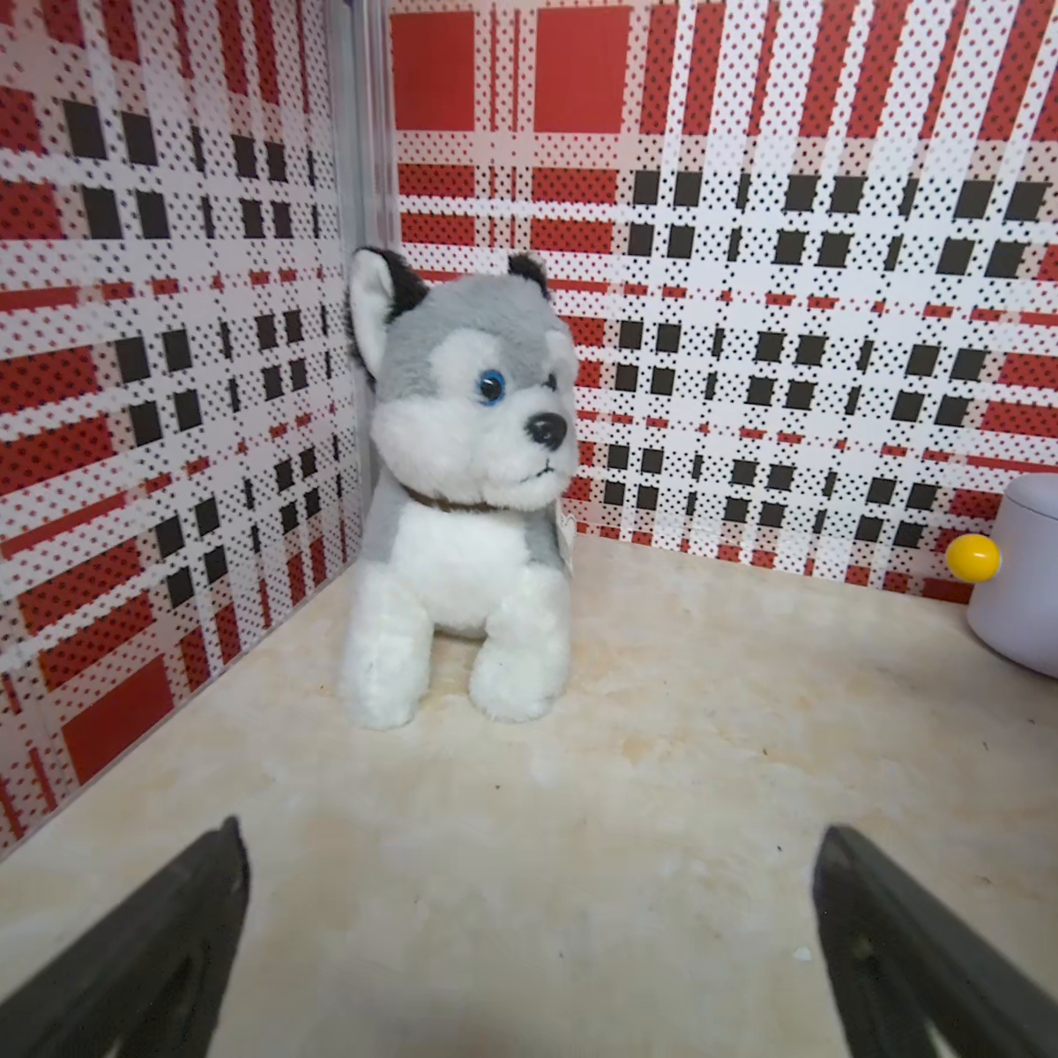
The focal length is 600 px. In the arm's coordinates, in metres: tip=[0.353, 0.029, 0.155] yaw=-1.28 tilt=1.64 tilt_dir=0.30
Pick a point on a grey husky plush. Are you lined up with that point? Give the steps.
Grey husky plush: pixel (462, 514)
Going straight down, the gripper lands: below the picture
Error right in the picture ~ -0.029 m
Error up in the picture ~ 0.205 m
Picture right, in the arm's axes = (cos(yaw), sin(yaw)) = (cos(-1.28), sin(-1.28)) = (0.287, -0.958)
Picture up, in the arm's axes = (-sin(yaw), cos(yaw)) = (0.958, 0.287)
Move = error right * picture right + error up * picture up = -0.029 * (0.287, -0.958) + 0.205 * (0.958, 0.287) = (0.188, 0.087) m
Target = tip + move = (0.353, 0.029) + (0.188, 0.087) = (0.541, 0.116) m
Distance to move = sqrt(0.188**2 + 0.087**2) = 0.207 m
Lined up (within 0.02 m)? 0.207 >= 0.02, so no
